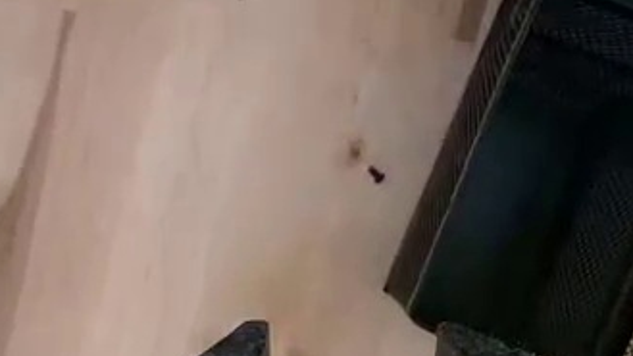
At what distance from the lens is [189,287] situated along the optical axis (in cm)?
27.2

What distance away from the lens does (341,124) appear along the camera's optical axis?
0.916ft

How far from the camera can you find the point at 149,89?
28.1 centimetres

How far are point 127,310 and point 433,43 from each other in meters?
0.180

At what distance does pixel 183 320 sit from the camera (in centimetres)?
27.0

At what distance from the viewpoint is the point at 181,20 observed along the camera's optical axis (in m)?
0.284

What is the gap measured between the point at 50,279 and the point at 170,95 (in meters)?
0.098

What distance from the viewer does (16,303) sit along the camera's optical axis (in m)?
0.271

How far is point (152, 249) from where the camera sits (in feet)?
0.898

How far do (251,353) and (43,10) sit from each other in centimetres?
24.8

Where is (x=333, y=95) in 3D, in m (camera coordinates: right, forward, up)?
(0.007, 0.280, 0.036)

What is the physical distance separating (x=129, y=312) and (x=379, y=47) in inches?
6.35

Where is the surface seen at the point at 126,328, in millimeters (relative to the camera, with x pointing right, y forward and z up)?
(-85, 270, -67)

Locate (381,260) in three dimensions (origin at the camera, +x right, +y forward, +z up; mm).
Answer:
(29, 273, -37)

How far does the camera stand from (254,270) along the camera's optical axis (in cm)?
27.3

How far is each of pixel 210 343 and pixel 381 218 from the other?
3.69 inches

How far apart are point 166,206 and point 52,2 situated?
0.345ft

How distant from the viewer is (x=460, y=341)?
0.317 feet
